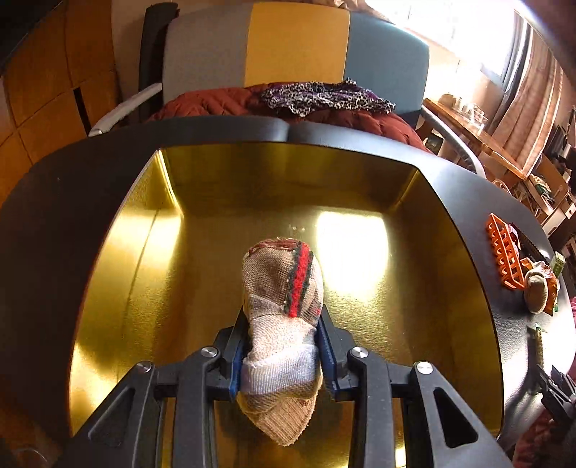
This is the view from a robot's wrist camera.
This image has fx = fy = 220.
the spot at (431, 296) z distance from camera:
17.1cm
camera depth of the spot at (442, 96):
91.2cm
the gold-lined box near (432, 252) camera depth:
18.4cm
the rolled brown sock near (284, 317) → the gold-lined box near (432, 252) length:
17.2cm
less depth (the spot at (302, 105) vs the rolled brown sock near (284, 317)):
the rolled brown sock near (284, 317)
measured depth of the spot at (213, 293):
15.7cm
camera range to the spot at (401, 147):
37.0cm
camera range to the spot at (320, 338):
9.0cm
